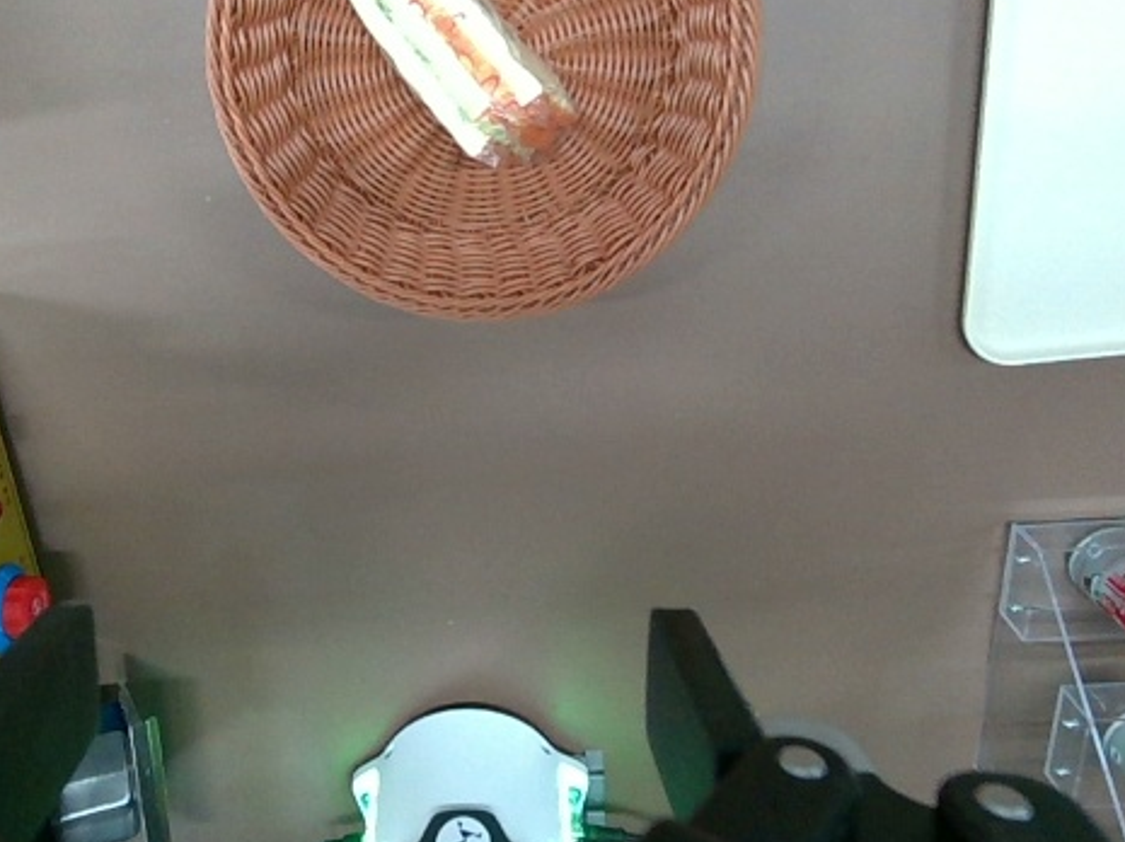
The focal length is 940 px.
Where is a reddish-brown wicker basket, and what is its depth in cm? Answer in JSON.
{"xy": [303, 153], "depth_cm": 55.1}
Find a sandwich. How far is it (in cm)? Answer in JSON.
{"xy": [456, 44], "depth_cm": 44.9}
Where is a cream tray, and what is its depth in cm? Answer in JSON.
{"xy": [1109, 139], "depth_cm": 55.2}
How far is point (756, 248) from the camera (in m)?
0.585
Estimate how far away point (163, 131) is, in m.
0.572
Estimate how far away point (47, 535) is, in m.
0.686
